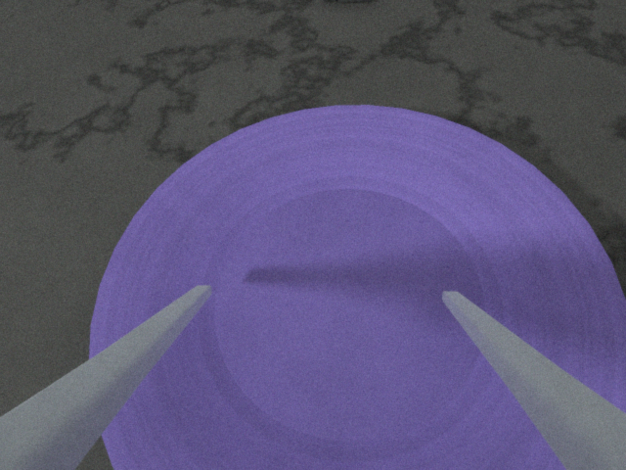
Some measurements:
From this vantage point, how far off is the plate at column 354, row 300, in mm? 168mm
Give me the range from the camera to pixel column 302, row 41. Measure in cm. 28.4cm
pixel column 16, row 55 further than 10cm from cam yes
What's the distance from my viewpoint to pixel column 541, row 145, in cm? 21.2cm
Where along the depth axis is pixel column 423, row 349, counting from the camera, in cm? 15.5cm
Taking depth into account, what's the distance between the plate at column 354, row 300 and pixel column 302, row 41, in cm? 20.5cm
